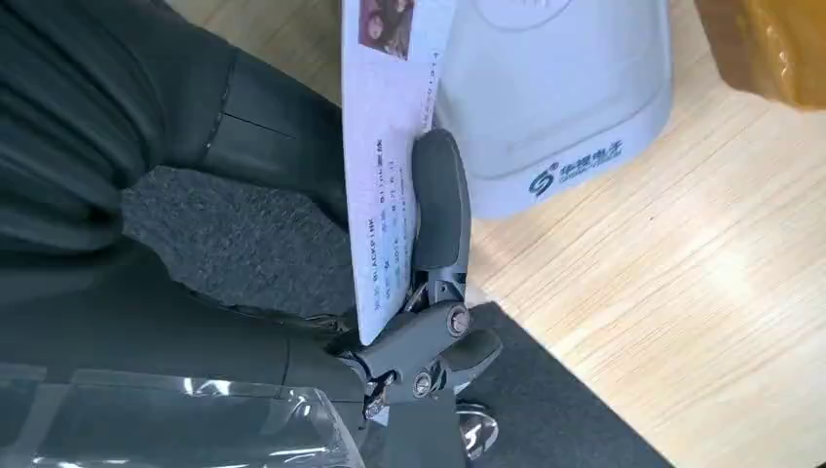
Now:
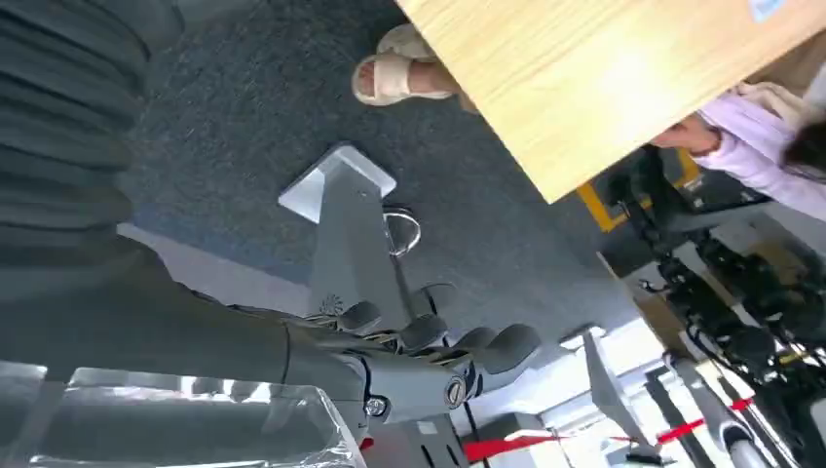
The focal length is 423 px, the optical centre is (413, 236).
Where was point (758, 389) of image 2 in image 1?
out of view
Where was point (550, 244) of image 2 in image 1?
hidden
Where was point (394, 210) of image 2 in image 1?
[468, 406]
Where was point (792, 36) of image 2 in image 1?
out of view
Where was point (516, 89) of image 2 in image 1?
[696, 408]
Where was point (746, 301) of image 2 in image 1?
out of view
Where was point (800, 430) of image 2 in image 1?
out of view
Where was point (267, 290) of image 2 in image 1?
out of view
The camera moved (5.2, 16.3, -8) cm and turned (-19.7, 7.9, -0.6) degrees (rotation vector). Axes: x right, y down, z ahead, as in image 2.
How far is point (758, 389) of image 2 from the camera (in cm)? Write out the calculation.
Match in image 1: out of view, so can't triangulate
Depth by eye ≈ 143.2 cm
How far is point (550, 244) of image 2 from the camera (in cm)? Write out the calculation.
Match in image 1: hidden, so can't triangulate
Depth by eye ≈ 221.4 cm
